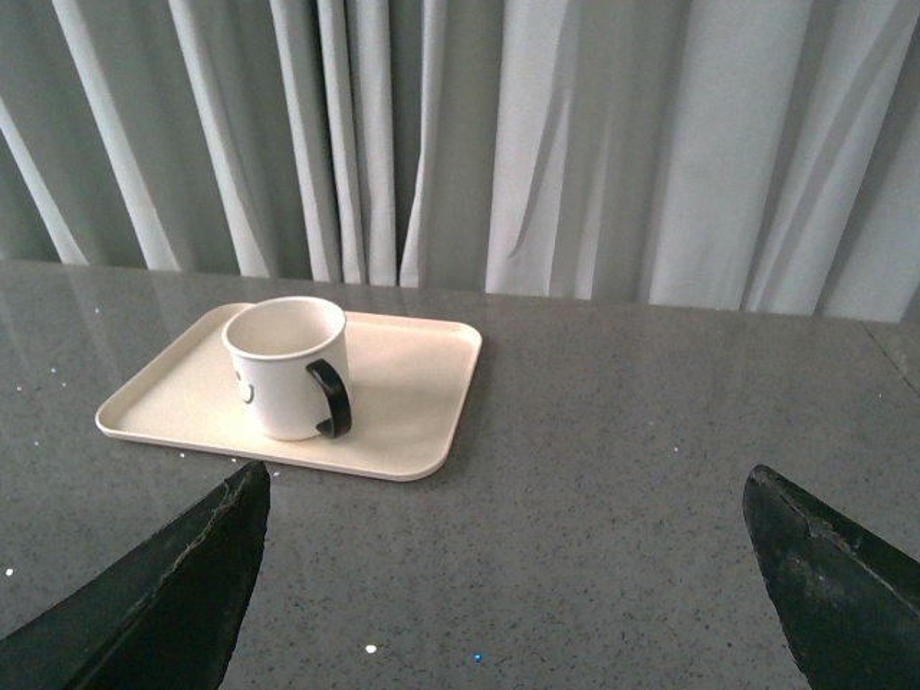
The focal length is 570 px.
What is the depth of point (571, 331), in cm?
62.0
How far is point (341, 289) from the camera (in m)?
0.710
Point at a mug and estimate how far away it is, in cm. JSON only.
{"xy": [283, 364], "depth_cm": 41.8}
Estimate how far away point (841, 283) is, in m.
0.608
